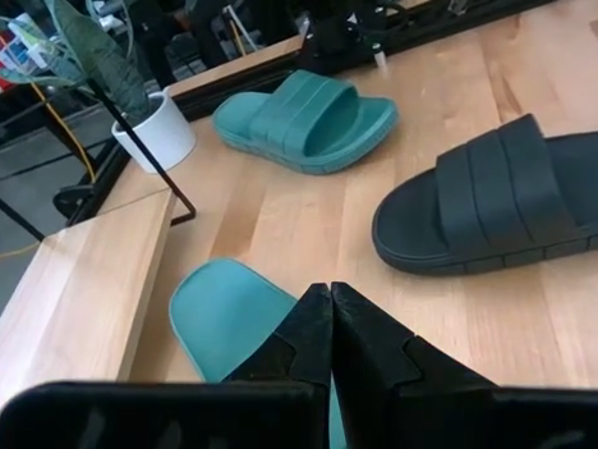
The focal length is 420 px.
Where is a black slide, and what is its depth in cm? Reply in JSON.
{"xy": [525, 198], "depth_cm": 24.0}
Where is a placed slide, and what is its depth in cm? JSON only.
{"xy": [312, 127], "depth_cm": 41.9}
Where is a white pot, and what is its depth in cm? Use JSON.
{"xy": [165, 132], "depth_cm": 57.3}
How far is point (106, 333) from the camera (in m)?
0.345
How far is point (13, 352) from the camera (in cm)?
38.6
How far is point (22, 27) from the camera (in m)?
2.060
